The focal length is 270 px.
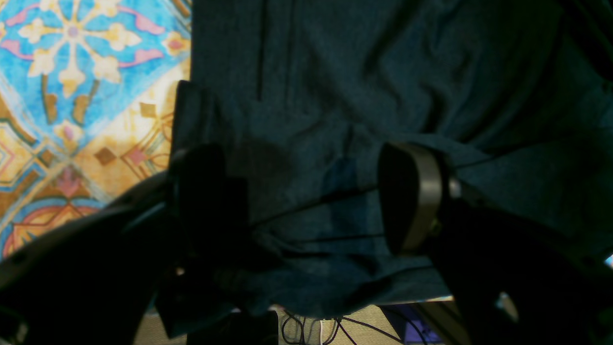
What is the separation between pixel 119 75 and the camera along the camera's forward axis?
0.462ft

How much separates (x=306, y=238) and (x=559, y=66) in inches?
8.01

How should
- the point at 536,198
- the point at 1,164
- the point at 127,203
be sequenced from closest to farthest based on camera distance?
the point at 127,203, the point at 1,164, the point at 536,198

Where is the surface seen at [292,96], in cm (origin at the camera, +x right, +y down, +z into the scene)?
(-0.8, -4.3, 15.2)

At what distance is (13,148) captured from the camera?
0.444ft

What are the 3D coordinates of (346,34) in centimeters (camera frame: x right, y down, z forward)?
(2.3, -7.9, 15.4)

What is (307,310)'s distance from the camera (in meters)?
0.160

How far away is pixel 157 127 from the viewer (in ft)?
0.476

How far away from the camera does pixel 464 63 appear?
0.165 metres

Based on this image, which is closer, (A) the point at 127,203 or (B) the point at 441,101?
(A) the point at 127,203

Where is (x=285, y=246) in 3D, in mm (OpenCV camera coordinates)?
(-12, 41, 149)

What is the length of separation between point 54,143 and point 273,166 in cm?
11.3

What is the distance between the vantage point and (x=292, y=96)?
152mm

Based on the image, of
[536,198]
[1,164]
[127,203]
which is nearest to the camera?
[127,203]

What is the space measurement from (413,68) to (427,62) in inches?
0.40

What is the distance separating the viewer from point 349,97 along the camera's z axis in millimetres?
156

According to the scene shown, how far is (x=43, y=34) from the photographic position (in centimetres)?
13.4

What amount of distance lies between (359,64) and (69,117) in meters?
0.158

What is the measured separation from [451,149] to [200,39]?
0.154 meters

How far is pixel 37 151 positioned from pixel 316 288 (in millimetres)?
165

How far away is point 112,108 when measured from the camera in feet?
0.463

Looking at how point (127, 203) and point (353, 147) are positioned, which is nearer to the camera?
point (127, 203)

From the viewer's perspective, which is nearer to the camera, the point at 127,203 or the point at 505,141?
the point at 127,203
